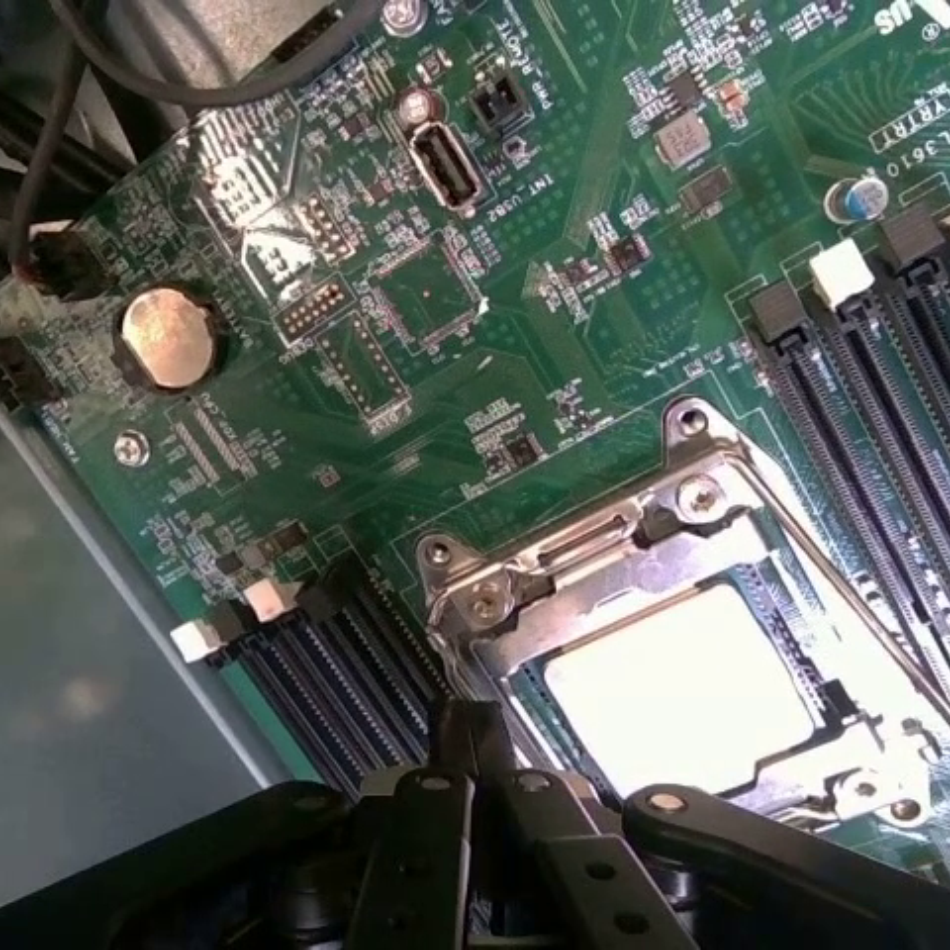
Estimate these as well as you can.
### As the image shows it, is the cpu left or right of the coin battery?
right

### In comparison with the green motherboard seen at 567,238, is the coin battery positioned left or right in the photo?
left

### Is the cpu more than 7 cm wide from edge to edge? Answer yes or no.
no

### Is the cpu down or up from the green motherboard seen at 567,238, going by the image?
down

